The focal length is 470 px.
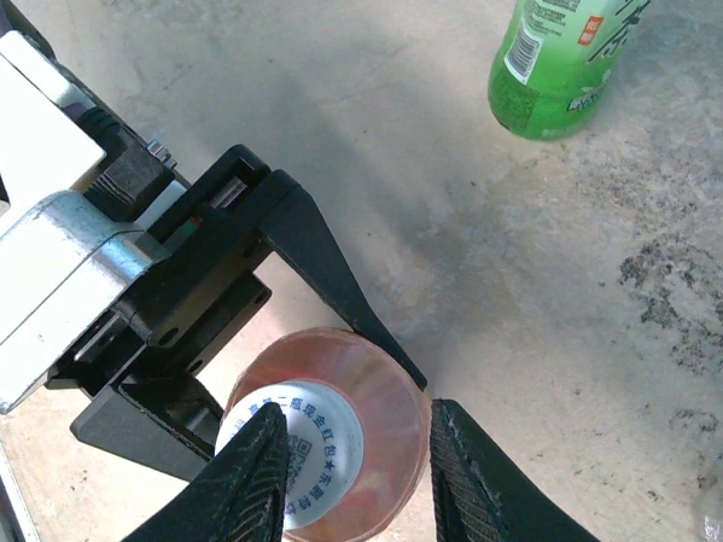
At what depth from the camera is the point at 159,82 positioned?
0.355m

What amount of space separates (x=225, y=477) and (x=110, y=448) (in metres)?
0.102

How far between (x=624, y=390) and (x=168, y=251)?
0.250 metres

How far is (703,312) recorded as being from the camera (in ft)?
0.891

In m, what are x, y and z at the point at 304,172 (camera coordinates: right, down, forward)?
(-0.039, -0.068, 0.322)

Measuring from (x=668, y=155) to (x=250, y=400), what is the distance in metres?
0.307

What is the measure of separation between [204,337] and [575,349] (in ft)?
0.675

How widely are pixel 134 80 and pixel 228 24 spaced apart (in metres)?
0.085

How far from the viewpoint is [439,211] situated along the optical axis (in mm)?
304

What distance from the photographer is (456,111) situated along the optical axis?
1.050 feet

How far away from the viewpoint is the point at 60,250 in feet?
0.288

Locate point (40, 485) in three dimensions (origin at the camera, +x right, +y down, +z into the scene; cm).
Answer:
(-20.0, 13.4, 29.0)

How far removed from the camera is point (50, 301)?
3.45 inches

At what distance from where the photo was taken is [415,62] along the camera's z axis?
1.093 feet

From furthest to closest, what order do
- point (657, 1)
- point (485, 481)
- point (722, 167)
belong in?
point (657, 1) > point (722, 167) > point (485, 481)

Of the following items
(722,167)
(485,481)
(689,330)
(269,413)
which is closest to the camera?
(485,481)

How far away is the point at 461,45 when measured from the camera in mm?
332

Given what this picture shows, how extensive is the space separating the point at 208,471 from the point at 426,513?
9.06 inches

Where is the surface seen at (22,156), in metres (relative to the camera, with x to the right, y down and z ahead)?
(-0.069, -0.023, 0.094)

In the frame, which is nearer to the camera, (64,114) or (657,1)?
(64,114)

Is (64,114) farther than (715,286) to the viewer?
No

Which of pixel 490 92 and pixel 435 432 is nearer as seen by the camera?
pixel 435 432

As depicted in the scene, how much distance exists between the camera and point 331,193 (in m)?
0.316
